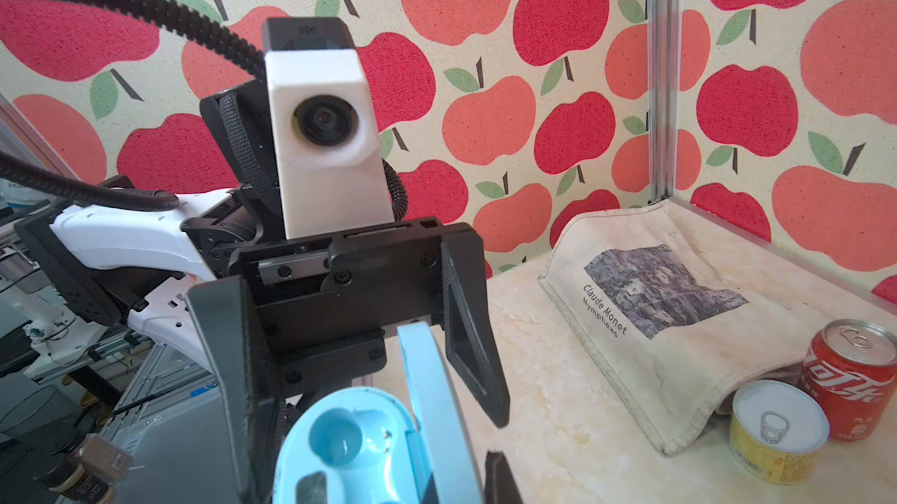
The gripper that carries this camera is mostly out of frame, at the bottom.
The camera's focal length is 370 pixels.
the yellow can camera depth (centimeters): 36.1
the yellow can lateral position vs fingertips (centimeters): 30.5 right
